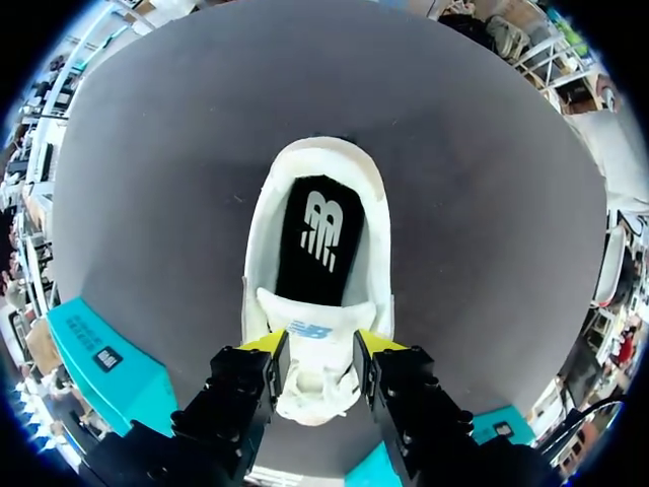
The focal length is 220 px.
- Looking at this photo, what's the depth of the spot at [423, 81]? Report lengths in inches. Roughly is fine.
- Maybe 7 in.
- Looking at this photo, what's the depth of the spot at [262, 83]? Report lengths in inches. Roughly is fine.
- Maybe 7 in.
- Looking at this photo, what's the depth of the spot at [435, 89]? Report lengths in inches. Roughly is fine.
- Maybe 7 in.
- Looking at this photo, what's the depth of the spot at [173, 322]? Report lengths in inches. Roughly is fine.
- Maybe 9 in.
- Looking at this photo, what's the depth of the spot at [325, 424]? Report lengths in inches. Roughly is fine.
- Maybe 10 in.
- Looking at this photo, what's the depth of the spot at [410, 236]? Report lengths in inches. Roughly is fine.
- Maybe 8 in.
